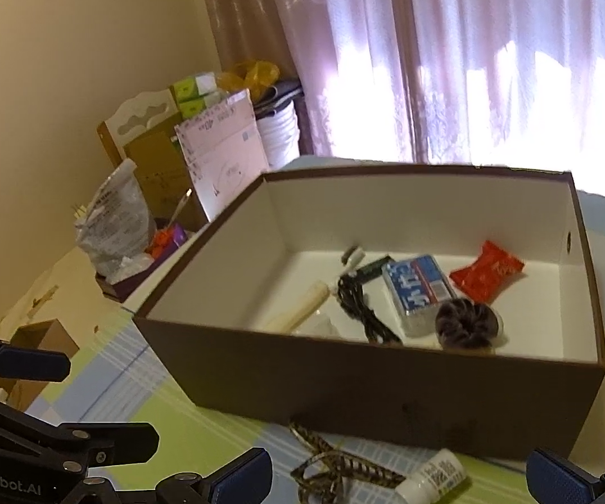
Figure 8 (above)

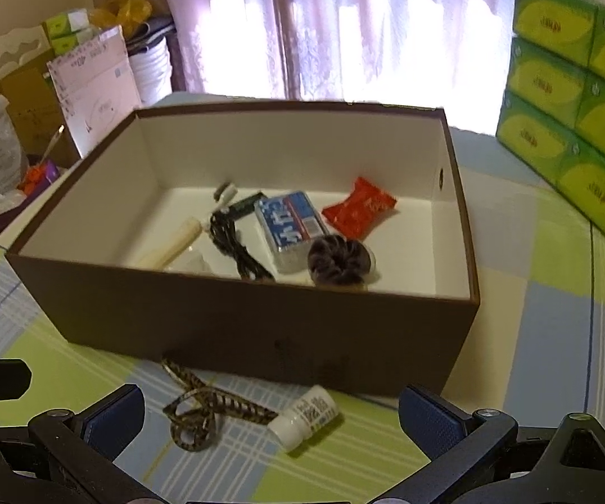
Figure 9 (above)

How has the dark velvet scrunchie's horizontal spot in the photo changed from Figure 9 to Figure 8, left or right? right
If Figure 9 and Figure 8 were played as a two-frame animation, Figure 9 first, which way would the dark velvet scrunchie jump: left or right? right
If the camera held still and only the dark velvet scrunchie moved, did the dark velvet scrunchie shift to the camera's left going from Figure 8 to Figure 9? yes
